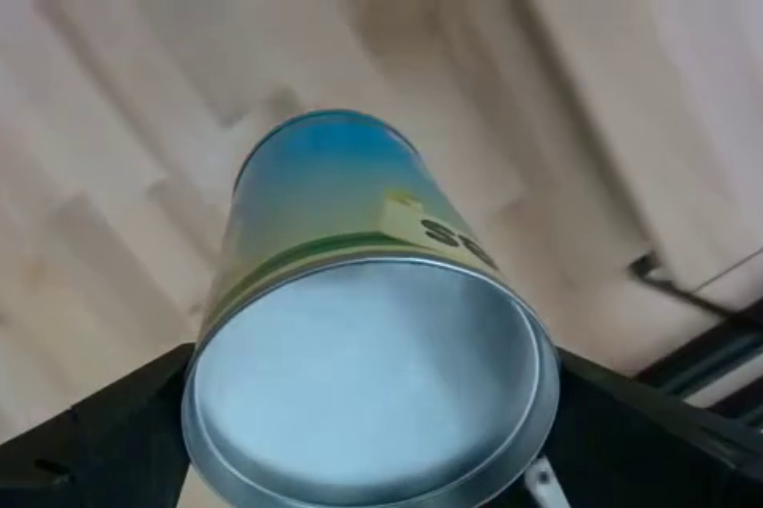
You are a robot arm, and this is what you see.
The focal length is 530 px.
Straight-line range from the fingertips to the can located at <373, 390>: 0.4 in.
